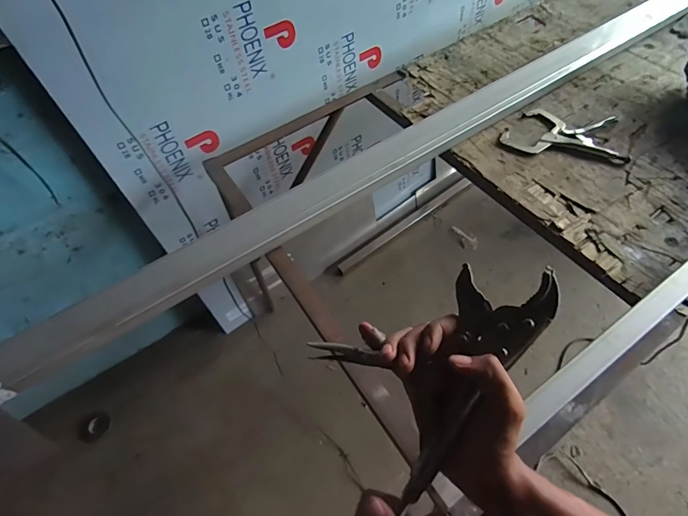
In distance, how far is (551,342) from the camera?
1.49 meters

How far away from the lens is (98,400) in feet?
4.85

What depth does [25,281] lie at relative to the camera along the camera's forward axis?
3.627 feet

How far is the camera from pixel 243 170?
124.7 cm

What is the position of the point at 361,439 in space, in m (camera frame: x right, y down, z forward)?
(0.061, 0.618, 1.365)

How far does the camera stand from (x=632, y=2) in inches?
51.98

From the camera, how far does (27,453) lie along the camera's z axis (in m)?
1.32

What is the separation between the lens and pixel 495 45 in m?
1.21

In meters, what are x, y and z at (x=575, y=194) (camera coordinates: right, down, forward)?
(0.510, -0.141, 0.880)

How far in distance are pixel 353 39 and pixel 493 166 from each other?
589 mm

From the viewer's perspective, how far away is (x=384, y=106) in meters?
1.12

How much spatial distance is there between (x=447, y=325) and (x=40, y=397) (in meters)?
1.58

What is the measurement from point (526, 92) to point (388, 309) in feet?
3.10

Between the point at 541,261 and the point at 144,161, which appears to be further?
the point at 541,261

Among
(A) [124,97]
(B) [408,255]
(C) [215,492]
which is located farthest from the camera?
(B) [408,255]

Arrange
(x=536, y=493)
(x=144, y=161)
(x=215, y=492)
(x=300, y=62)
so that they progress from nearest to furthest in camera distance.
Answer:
1. (x=536, y=493)
2. (x=144, y=161)
3. (x=300, y=62)
4. (x=215, y=492)

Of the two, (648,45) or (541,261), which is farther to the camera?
(541,261)

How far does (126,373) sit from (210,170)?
997 millimetres

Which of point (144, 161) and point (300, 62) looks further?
point (300, 62)

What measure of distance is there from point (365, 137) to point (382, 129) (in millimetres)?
76

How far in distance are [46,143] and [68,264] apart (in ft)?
1.23

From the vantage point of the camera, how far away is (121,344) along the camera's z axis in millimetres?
1517

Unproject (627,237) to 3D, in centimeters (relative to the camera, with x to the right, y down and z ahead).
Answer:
(57.5, -4.2, 81.0)
